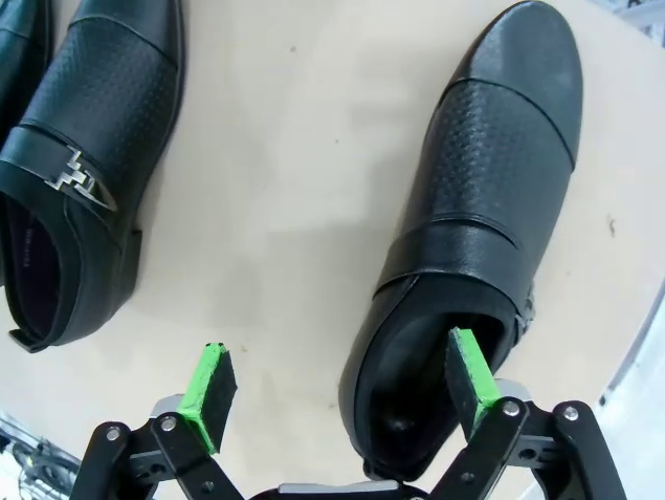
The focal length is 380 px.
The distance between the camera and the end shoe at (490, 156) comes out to 158 mm.
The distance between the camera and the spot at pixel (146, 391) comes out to 305 mm.
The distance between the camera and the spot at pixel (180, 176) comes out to 236 mm.
